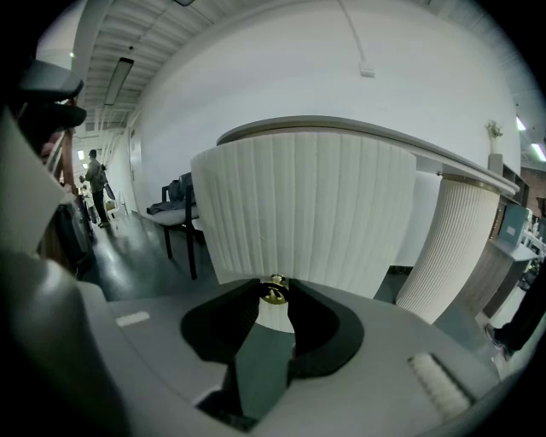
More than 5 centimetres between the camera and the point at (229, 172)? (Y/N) Y.
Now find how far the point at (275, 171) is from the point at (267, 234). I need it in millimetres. 51
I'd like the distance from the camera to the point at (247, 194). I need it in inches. 3.9
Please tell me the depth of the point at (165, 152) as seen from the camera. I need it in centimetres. 113.8
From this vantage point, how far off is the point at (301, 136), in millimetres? 81
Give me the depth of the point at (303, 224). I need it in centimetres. 10.0
